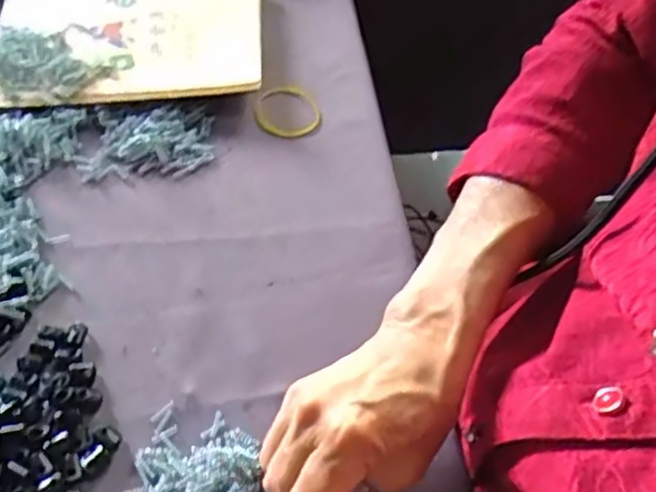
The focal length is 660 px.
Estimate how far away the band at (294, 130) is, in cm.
47.5
